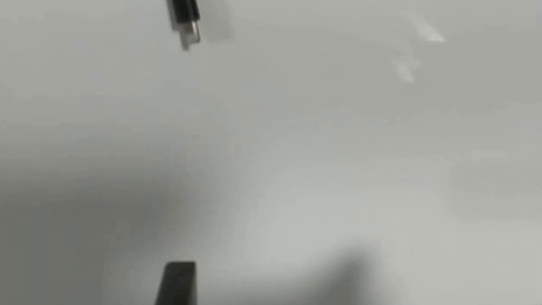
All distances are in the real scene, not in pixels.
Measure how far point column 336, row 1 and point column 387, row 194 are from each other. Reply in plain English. About 72mm.
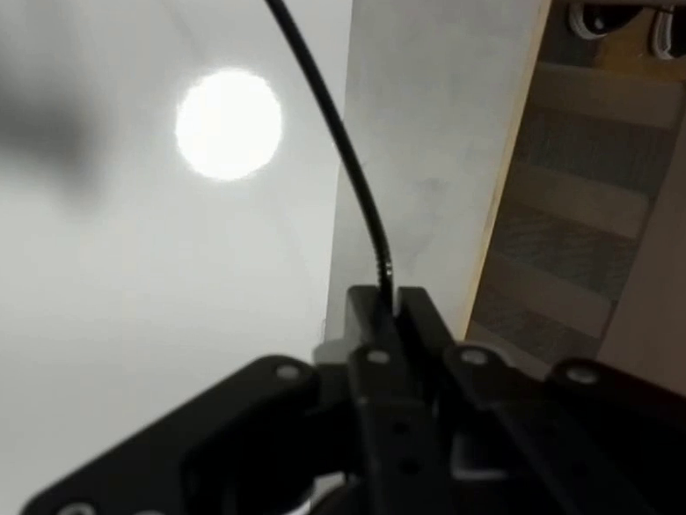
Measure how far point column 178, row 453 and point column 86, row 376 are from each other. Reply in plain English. About 172mm.
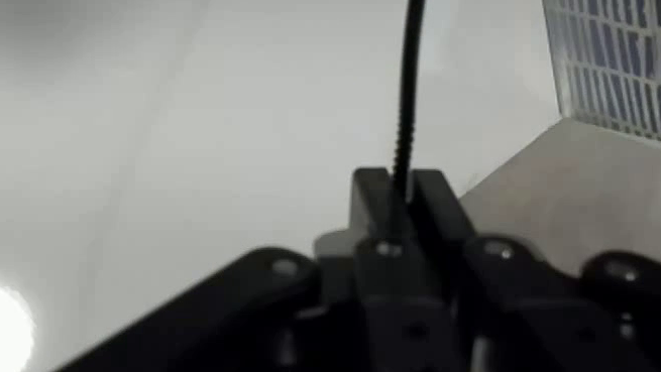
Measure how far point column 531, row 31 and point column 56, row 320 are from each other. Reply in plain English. About 226mm.
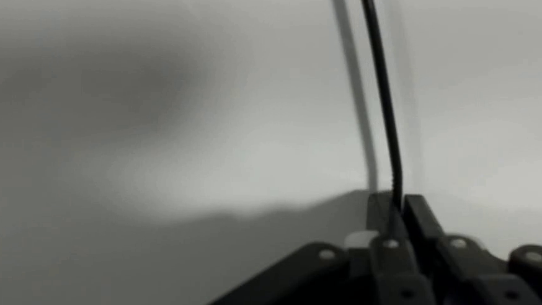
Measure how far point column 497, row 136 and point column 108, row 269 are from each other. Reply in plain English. About 160mm.
